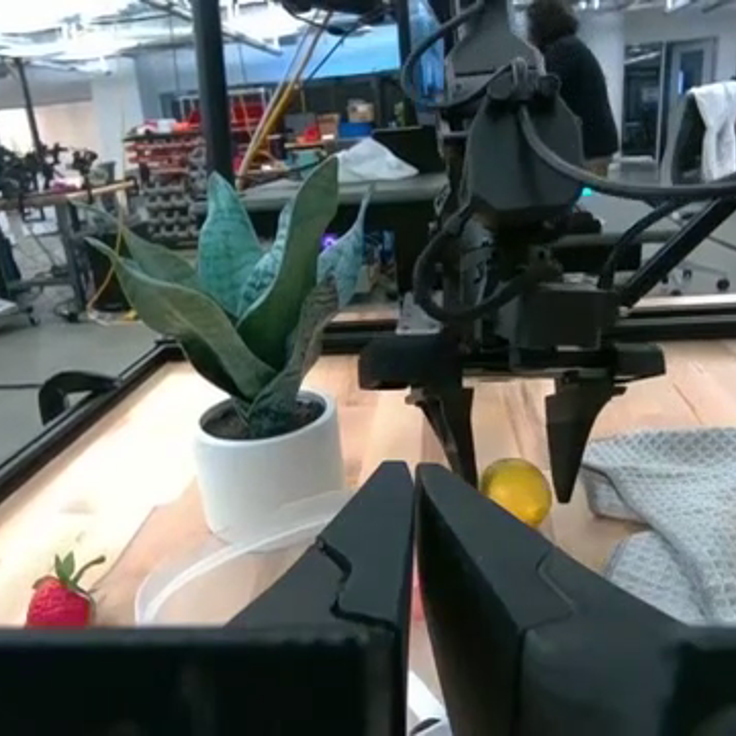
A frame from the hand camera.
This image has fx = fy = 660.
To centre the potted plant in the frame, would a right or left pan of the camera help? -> left
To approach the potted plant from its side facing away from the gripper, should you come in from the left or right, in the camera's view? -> left
